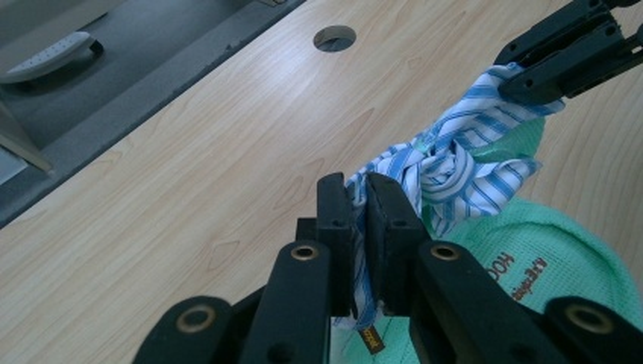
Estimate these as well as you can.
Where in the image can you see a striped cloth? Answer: (446,160)
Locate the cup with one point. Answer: Not visible
